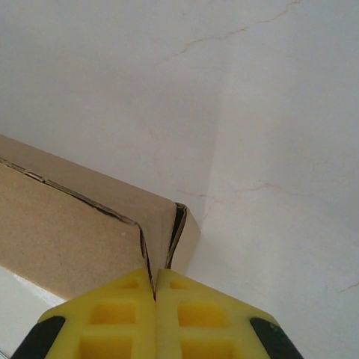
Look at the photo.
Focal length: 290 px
How far must the fingertips go to be at the box seen at (27,217)?
=> 0.062 meters
